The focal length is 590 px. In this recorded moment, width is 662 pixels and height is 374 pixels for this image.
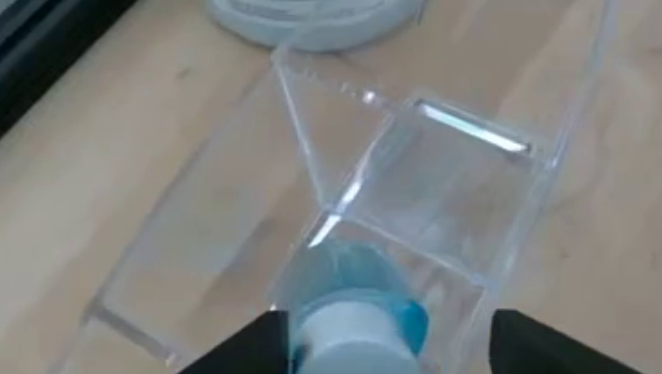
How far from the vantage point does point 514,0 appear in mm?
233

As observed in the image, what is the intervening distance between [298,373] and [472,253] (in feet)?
0.362

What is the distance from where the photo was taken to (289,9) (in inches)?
8.20

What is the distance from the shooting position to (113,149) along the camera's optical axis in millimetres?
227

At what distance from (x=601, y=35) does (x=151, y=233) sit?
0.590 feet

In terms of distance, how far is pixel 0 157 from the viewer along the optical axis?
9.16 inches

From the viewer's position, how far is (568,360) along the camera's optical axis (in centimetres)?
8.0

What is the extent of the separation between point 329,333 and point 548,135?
0.462 feet

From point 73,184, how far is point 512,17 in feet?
0.587

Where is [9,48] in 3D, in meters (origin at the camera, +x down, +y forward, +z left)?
(-0.054, 0.233, 0.126)

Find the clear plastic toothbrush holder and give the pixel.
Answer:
(447, 184)

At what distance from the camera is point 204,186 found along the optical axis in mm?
214

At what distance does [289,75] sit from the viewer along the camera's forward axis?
0.754 ft

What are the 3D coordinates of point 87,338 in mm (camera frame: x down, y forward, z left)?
(51, 194, 82)

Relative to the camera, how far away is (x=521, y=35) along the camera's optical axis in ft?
0.740

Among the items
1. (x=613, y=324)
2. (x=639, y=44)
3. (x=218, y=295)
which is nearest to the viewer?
(x=613, y=324)

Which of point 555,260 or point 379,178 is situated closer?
point 555,260
